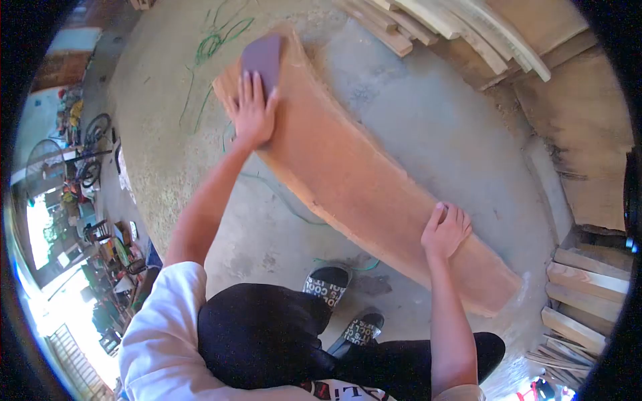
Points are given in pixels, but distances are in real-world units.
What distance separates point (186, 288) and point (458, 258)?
534 mm

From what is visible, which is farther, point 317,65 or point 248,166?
point 248,166

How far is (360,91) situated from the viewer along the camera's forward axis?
1.408 feet

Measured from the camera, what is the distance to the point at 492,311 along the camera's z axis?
0.423 metres

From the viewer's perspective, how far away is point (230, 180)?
35.3 cm

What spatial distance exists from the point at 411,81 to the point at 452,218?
0.327 m

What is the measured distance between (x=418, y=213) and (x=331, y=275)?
285mm

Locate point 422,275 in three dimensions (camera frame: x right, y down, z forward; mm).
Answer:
(236, 189, 444)

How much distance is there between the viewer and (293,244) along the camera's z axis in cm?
55.9

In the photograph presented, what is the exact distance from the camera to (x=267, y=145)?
43.4cm

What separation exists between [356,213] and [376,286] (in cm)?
28.4

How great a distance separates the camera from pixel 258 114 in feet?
1.229

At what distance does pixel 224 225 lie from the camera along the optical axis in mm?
604

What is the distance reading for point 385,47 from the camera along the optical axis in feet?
1.269

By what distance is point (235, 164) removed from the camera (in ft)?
1.166

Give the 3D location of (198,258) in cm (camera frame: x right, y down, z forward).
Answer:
(-21.5, 10.0, 28.5)

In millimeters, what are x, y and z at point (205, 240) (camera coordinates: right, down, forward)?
(-208, 71, 303)

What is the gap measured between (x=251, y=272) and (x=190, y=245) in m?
0.374

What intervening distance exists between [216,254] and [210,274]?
118 mm
